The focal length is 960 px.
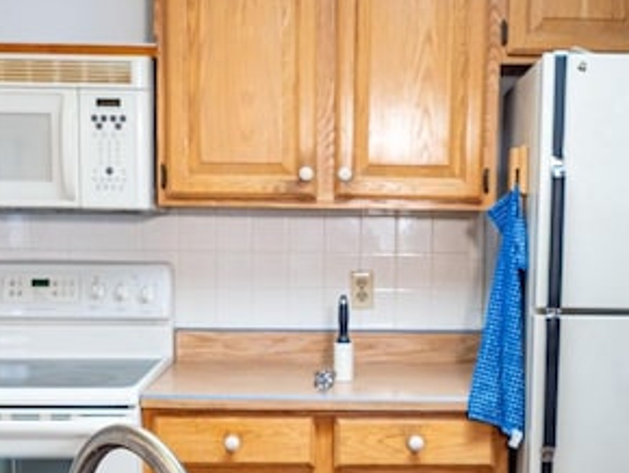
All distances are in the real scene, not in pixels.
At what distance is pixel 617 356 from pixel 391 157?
0.81m

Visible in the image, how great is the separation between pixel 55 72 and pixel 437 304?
1.26 meters

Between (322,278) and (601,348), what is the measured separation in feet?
3.29

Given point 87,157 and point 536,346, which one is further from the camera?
point 87,157

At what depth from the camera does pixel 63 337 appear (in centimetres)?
287

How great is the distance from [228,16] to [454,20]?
59 centimetres

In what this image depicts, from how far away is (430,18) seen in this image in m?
2.57

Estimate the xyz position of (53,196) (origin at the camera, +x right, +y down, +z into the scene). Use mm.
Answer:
(-686, -100, 2590)

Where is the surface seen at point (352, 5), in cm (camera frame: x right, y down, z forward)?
(10, -60, 258)

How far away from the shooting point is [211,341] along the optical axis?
2895 millimetres

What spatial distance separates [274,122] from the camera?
259cm

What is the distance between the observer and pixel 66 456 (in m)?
2.27

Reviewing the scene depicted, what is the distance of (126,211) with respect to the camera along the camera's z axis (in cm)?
273

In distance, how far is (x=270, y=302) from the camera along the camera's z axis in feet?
9.58

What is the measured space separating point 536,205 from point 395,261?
30.7 inches

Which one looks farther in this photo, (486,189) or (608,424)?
(486,189)

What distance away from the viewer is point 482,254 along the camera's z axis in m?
2.90

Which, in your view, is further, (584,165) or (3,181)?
(3,181)

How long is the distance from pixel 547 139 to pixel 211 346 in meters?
1.24

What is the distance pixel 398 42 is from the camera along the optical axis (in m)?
2.57

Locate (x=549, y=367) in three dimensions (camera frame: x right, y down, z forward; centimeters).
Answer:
(54, 30, 216)
